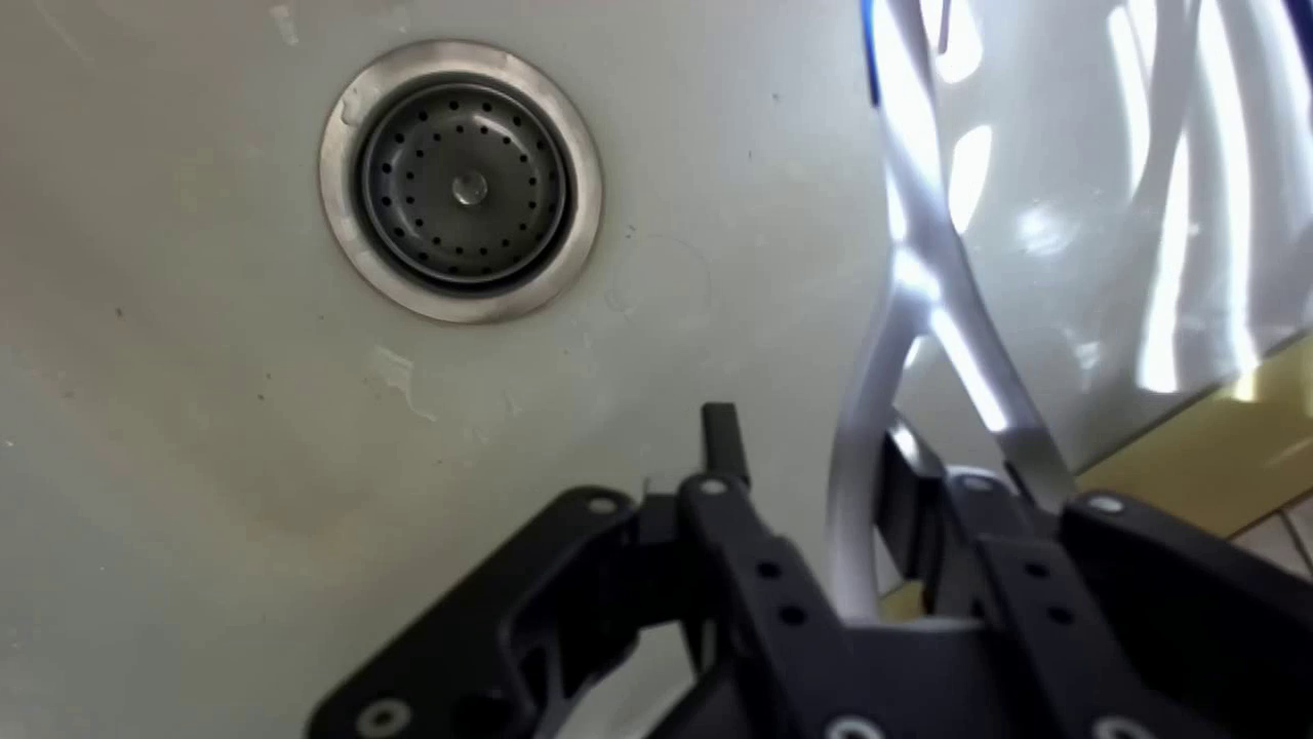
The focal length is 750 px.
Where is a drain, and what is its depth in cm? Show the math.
Location: (458, 157)
Edge pixels: (321, 182), (600, 182)
Size in the image = 600 - 321 = 279 px
True size ~ 11.0 cm
Distance = focal length * true size / size in the image = 750 * 11.0 / 279 = 29.6 cm
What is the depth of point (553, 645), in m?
0.100
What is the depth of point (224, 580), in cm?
32.9
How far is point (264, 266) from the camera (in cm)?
30.3
